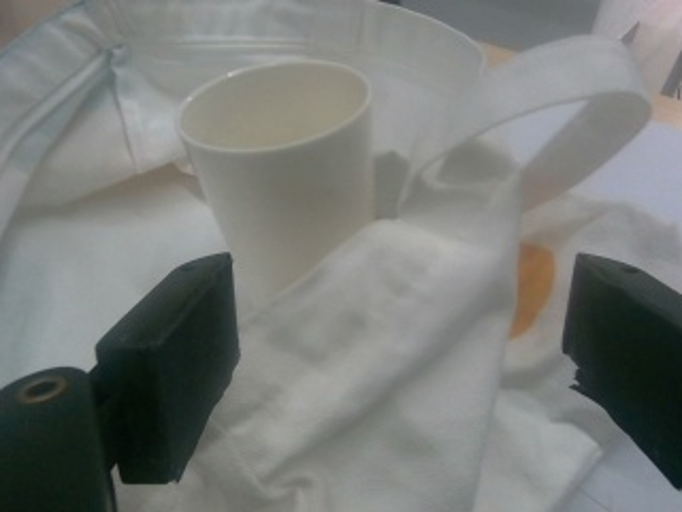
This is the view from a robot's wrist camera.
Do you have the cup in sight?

Yes

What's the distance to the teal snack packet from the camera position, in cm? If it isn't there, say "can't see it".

can't see it

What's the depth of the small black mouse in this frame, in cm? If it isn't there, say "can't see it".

can't see it

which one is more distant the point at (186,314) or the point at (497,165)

The point at (497,165)

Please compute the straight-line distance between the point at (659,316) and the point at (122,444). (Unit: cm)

8.3 centimetres

